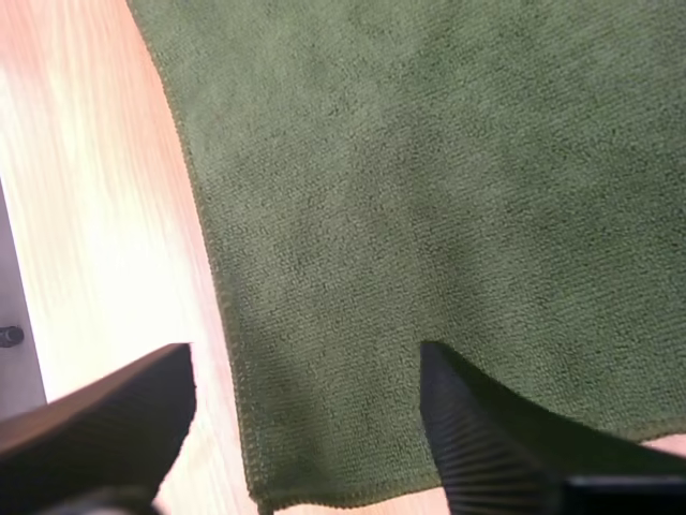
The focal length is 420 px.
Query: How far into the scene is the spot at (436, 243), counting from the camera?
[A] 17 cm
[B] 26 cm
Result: [A]
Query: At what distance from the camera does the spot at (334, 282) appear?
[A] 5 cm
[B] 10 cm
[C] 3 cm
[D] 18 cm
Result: [D]
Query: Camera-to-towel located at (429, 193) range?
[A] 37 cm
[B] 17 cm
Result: [B]
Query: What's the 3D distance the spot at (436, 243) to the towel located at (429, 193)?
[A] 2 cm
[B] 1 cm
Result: [A]
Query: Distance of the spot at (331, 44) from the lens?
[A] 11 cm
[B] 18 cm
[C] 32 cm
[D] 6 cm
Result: [B]
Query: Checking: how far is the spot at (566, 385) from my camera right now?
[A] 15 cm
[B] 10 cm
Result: [A]
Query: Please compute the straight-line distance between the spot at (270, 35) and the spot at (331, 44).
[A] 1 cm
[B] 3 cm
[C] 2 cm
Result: [B]
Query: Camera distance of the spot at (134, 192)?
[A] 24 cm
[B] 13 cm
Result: [A]
